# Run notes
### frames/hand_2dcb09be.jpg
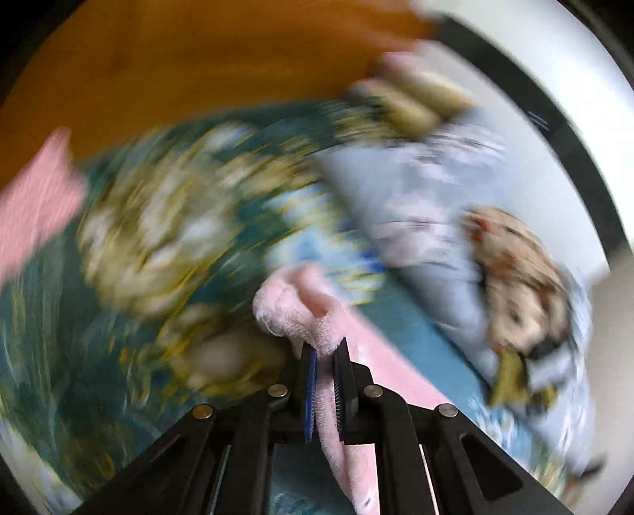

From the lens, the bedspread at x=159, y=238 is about 21.2 cm away.
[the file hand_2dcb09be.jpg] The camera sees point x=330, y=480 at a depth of 16.7 cm.
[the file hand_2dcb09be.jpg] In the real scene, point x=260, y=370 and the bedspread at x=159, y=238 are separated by 17.1 cm, point to point.
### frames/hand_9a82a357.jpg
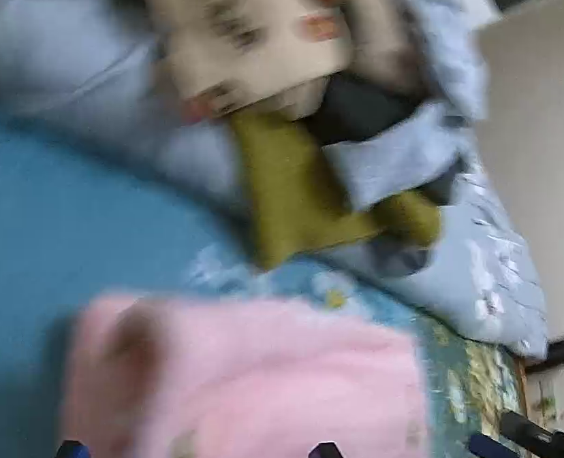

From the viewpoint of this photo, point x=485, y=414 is 63.3 cm away.
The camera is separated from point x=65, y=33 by 20.9 cm.
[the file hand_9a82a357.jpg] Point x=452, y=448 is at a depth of 47.9 cm.
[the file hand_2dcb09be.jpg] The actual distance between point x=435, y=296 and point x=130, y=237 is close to 37.6 cm.
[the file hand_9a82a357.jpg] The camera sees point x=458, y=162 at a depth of 35.6 cm.
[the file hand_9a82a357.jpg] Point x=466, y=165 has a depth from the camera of 36.5 cm.
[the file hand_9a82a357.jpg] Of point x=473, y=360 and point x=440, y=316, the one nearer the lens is point x=440, y=316.
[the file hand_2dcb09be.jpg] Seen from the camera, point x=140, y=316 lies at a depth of 17.3 cm.
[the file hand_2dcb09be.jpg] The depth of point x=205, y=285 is 21.8 cm.
